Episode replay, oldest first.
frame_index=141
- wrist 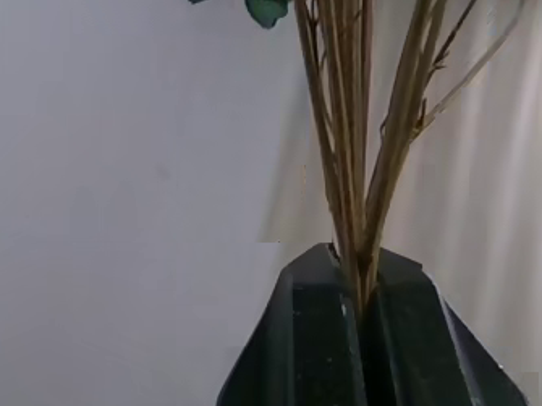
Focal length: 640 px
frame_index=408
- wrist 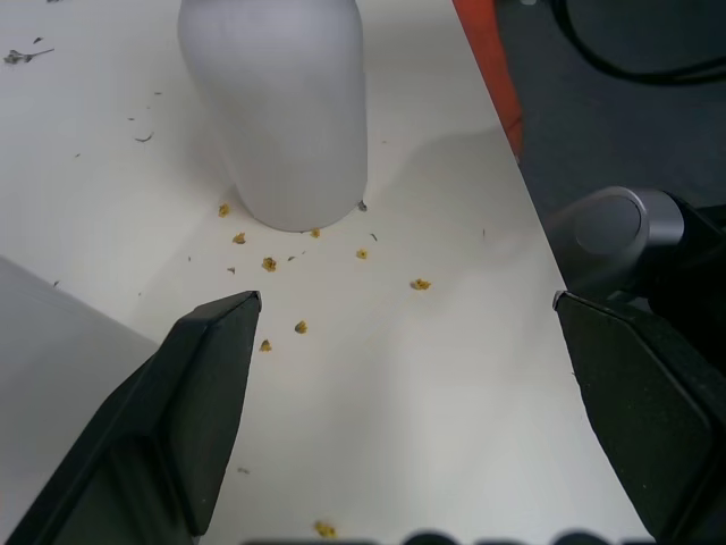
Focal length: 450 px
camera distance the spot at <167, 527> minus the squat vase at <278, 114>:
-4.4 in
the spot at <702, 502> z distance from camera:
2.4 in
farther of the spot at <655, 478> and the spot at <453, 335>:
the spot at <453, 335>
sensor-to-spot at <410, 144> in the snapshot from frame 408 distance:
10.8 in
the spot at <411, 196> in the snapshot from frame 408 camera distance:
10.0 in
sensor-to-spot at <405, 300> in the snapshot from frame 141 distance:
2.9 in
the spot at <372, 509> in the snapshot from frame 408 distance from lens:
6.9 in
